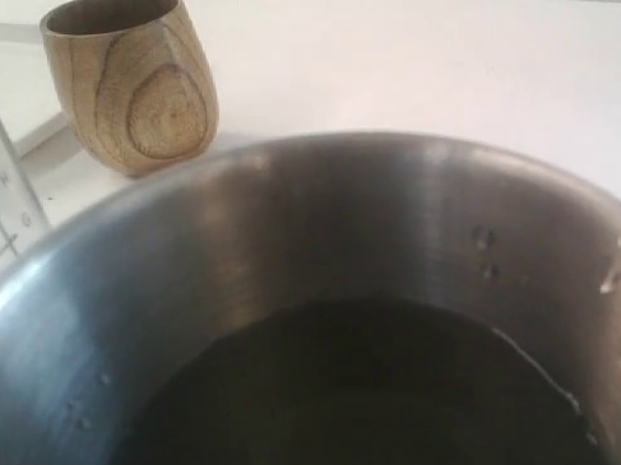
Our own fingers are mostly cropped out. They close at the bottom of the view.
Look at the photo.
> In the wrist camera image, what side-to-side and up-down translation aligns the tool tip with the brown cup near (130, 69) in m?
left by 0.109; up by 0.062
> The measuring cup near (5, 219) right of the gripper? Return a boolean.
false
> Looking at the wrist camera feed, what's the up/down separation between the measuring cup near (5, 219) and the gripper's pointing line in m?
up by 0.036
